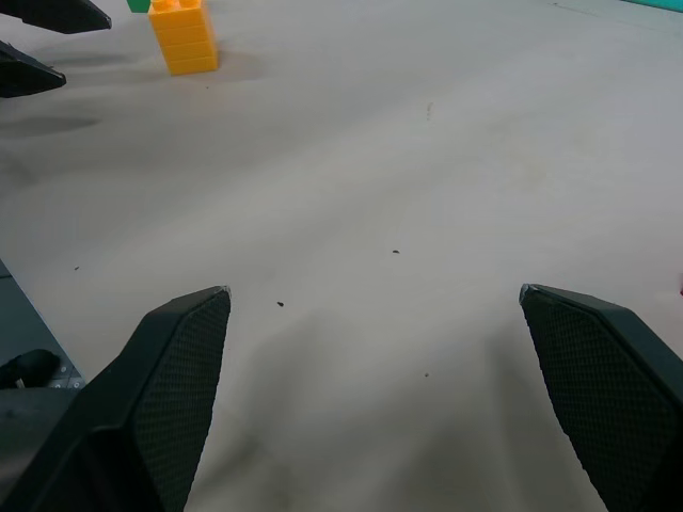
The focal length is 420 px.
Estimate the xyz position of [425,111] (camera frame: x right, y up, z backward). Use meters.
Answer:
(0.046, 0.074, -0.216)

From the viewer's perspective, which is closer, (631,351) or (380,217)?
(631,351)

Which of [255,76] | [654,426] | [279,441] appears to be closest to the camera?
[654,426]

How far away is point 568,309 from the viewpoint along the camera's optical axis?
8.2 centimetres

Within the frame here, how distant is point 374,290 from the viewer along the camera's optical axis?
0.14 meters

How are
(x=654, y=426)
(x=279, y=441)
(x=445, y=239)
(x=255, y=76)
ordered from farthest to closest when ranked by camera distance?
(x=255, y=76), (x=445, y=239), (x=279, y=441), (x=654, y=426)

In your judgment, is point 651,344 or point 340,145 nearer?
point 651,344

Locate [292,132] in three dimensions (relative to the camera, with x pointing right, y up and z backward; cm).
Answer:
(-2.1, 6.1, -20.9)

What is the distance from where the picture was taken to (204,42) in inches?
9.73

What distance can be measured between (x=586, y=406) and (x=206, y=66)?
0.26 m

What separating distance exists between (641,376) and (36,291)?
0.18m

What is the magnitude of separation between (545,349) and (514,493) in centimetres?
3.5

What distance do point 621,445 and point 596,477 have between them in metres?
0.01

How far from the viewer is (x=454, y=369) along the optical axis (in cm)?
11.8

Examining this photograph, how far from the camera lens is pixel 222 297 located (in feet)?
0.32

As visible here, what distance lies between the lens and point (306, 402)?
115 millimetres

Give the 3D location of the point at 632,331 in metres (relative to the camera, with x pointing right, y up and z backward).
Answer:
(0.049, -0.013, -0.069)

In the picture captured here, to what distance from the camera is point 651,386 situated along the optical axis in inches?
2.41

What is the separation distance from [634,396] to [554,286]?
7.8 centimetres

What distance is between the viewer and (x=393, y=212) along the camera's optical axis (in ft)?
0.55

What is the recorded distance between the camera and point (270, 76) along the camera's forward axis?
0.825 feet

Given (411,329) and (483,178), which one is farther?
(483,178)

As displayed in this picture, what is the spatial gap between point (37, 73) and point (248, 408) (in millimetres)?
215
